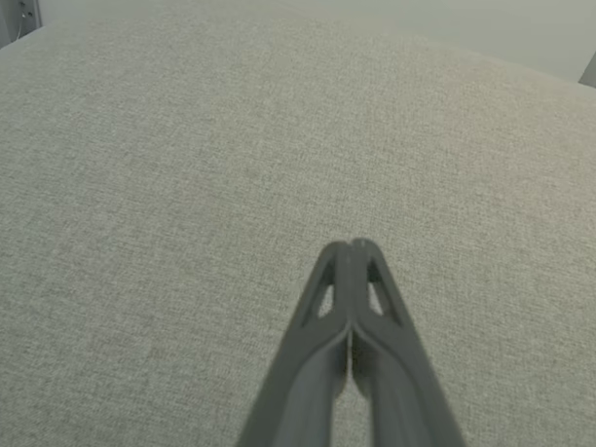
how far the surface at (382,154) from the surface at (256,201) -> 9.0 centimetres.
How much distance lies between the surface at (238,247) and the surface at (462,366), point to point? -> 11.4 centimetres.
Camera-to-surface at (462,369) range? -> 20.0 centimetres.
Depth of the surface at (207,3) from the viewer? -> 44.7 centimetres.
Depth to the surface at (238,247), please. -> 22.5 centimetres.
